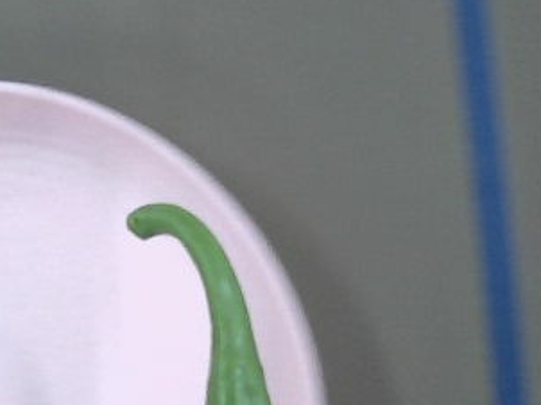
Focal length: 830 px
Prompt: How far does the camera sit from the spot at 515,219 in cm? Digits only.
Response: 26.5

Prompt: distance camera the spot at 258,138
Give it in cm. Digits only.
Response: 26.9

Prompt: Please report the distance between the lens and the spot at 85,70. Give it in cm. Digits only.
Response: 27.2

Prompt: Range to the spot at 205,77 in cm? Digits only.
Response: 27.1

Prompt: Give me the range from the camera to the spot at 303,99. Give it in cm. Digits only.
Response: 26.9

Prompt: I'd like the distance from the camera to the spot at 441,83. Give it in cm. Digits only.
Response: 26.8

